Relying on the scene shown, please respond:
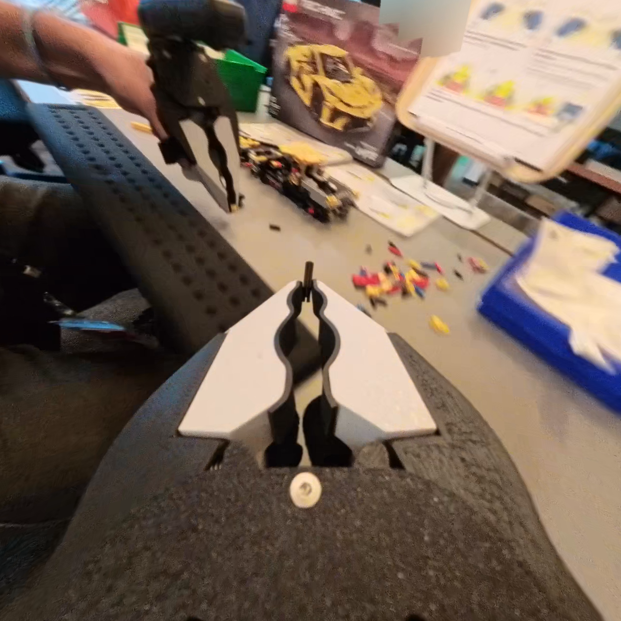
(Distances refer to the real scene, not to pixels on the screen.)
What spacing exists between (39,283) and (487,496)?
0.531 meters

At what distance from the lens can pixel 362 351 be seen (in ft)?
0.286

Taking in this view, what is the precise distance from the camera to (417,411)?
2.68 inches

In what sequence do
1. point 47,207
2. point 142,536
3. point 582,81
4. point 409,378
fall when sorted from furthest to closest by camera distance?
point 582,81
point 47,207
point 409,378
point 142,536

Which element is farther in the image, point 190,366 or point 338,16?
point 338,16

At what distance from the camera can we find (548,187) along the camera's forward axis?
1.479 metres

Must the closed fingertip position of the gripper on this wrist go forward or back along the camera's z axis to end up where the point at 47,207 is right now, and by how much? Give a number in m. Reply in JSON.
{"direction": "forward", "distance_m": 0.222}

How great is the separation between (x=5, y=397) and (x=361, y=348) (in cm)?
36.9

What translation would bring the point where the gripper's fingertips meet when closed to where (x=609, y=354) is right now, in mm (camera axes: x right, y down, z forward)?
(335, 64, 139)

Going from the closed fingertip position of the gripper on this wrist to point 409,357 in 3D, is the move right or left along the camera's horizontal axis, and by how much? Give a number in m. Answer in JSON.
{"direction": "right", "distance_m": 0.033}

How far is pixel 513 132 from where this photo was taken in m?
0.455

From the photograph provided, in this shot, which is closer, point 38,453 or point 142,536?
point 142,536

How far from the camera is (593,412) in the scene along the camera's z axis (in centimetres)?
28.9

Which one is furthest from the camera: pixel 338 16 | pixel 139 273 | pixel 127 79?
pixel 338 16

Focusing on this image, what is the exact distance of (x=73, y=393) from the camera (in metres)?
0.284

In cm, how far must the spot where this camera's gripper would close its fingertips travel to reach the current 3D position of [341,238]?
27.6

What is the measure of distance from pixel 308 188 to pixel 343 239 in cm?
9.9

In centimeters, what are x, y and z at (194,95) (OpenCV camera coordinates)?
(-12.4, -22.9, 27.7)

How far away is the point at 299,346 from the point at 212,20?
0.272 metres

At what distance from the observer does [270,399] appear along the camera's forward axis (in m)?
0.071

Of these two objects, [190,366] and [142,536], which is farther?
[190,366]

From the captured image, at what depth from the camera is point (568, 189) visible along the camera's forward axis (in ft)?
4.700

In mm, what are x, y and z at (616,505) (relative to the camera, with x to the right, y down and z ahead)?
(263, 167, 224)

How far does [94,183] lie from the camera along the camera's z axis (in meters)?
0.310

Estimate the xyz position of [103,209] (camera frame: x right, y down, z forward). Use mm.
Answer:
(-226, -111, 285)

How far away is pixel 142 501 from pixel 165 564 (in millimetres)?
15

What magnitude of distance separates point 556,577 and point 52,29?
1.713 feet
